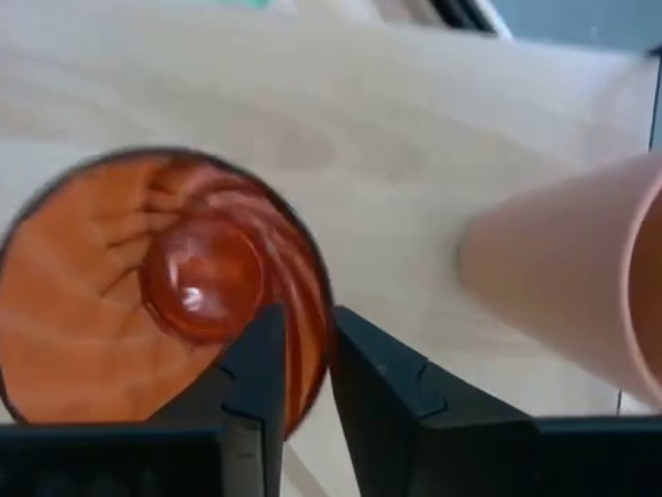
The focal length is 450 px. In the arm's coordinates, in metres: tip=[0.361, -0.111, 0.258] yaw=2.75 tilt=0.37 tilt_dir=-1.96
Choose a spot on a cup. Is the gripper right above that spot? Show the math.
Cup: pixel (589, 254)
Spot straight below the gripper: (295, 287)
Offset right in the picture ≈ 0.076 m
Offset up in the picture ≈ 0.017 m
Picture right, in the arm's axes = (cos(yaw), sin(yaw)) = (cos(2.75), sin(2.75)) = (-0.924, 0.382)
Picture up, in the arm's axes = (-sin(yaw), cos(yaw)) = (-0.382, -0.924)
Move = offset right * picture right + offset up * picture up = 0.076 * (-0.924, 0.382) + 0.017 * (-0.382, -0.924) = (-0.077, 0.013) m
Goal = tip + move = (0.361, -0.111) + (-0.077, 0.013) = (0.284, -0.098) m
Length of the move = sqrt((-0.077)^2 + 0.013^2) = 0.078 m
Lined up (within 0.02 m)? 0.078 >= 0.02, so no
